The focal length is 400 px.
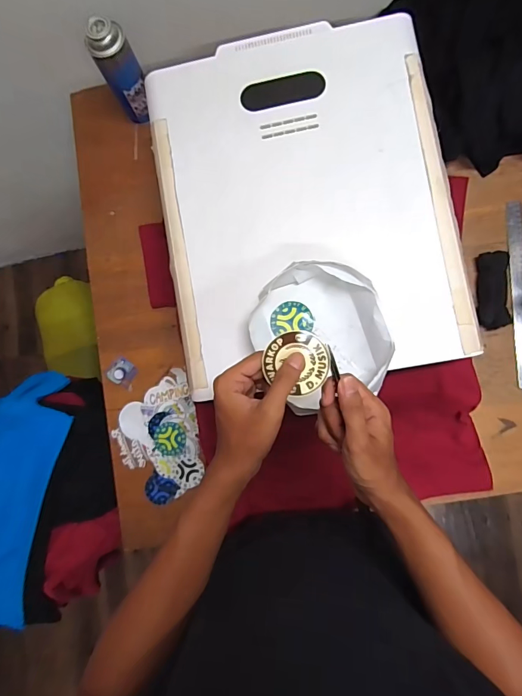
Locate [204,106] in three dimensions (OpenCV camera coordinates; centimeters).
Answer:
(-8.2, -35.4, 58.3)

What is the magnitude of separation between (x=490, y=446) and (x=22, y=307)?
171.3 cm

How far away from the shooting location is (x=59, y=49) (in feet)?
4.866

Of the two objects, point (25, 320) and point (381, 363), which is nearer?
point (381, 363)

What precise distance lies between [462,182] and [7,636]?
2.070 meters

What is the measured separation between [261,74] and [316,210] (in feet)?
0.723

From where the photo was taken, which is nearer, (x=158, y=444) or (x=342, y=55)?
(x=342, y=55)

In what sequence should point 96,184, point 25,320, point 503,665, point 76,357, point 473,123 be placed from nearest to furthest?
point 503,665
point 473,123
point 96,184
point 76,357
point 25,320

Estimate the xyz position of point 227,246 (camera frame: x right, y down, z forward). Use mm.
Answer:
(-47, -145, 570)

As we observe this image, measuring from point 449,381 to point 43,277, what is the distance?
5.352ft

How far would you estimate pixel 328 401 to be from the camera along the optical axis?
0.400m

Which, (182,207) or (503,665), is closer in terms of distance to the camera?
(503,665)

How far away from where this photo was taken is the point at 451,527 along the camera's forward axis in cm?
136.3

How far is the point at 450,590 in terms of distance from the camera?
14.38 inches

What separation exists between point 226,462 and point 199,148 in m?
0.451

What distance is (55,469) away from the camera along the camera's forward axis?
874mm

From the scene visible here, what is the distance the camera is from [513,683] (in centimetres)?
33.2

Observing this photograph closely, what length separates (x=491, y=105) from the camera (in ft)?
2.095

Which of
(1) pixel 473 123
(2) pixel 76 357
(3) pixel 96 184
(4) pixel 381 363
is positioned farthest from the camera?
(2) pixel 76 357

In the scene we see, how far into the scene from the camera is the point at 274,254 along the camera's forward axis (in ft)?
1.846

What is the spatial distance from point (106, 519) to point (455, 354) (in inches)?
31.50

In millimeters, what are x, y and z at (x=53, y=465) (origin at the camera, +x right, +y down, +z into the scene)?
(-454, 257, 870)

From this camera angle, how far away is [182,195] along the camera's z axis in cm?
57.8
